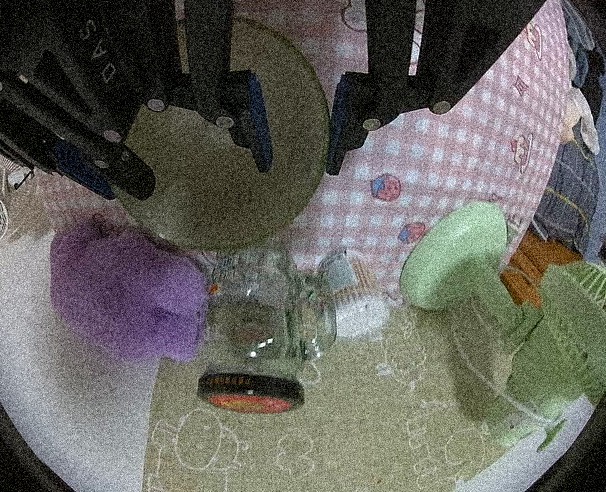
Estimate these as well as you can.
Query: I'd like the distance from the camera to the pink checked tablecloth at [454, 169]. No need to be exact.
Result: approximately 18 cm
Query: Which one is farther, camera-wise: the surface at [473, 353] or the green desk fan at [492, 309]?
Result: the surface at [473, 353]
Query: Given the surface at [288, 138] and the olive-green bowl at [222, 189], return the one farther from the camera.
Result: the olive-green bowl at [222, 189]
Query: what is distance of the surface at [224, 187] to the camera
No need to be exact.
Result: approximately 14 cm
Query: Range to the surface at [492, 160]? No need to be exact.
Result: approximately 18 cm
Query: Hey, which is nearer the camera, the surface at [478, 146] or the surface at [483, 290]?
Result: the surface at [478, 146]
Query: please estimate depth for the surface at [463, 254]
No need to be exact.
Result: approximately 22 cm
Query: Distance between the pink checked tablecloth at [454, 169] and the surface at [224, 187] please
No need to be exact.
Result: approximately 20 cm
